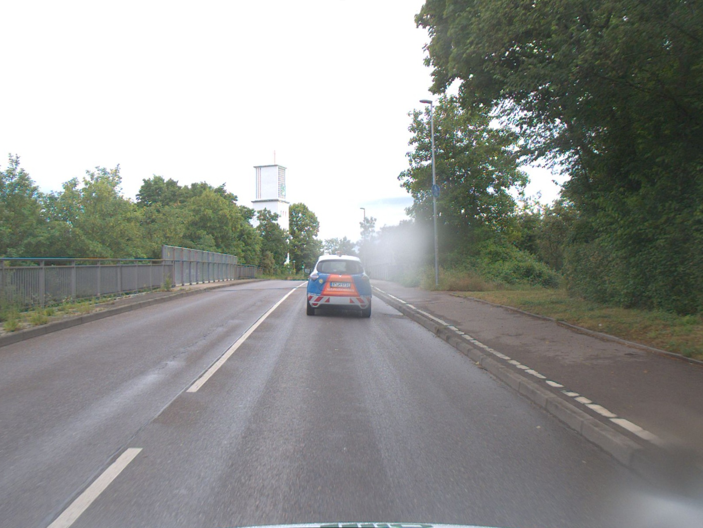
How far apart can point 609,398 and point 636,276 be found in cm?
820

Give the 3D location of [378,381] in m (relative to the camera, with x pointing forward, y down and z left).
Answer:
(8.79, 1.38, -0.34)

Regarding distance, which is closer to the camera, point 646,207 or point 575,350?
point 575,350

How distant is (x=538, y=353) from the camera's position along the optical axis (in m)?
10.4

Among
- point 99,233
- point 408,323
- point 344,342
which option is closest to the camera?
point 344,342

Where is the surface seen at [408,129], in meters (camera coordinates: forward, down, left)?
(42.13, -7.62, -3.39)

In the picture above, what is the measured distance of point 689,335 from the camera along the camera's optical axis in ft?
35.2

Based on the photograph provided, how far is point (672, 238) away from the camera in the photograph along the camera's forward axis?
13.3m

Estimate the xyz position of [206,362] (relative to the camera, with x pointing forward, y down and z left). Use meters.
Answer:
(10.05, 1.33, 2.05)

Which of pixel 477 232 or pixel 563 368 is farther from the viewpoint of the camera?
pixel 477 232

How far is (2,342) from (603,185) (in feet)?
45.9

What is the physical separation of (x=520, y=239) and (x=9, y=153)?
110 ft

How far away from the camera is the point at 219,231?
6211 cm

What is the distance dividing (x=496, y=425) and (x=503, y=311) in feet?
36.0

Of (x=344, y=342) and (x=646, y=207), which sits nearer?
(x=344, y=342)

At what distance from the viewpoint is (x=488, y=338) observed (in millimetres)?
12523

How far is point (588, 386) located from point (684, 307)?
644 centimetres

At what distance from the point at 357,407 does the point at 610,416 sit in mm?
2412

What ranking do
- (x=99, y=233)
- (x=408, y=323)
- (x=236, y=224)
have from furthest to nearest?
(x=236, y=224) → (x=99, y=233) → (x=408, y=323)

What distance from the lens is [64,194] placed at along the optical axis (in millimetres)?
49083

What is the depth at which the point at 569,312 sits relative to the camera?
15.2m

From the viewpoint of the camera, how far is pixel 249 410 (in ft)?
23.0

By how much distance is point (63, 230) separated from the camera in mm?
45798
